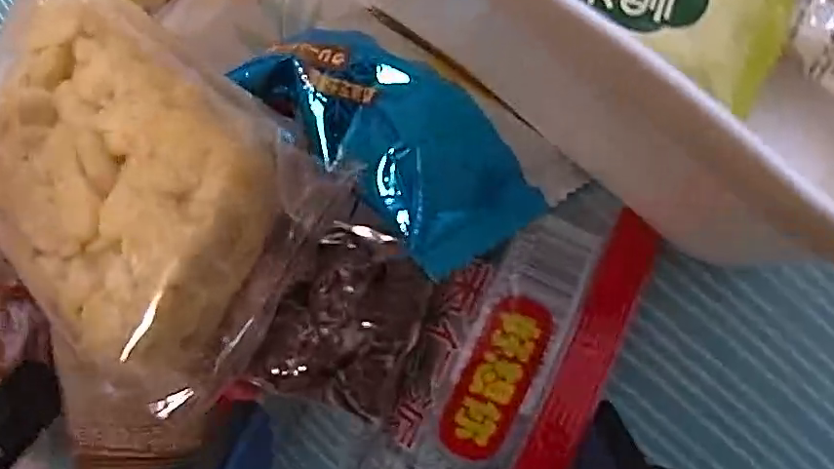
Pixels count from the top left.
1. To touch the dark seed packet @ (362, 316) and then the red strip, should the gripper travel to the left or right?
Right
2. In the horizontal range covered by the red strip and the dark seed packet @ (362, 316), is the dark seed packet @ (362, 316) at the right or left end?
Left
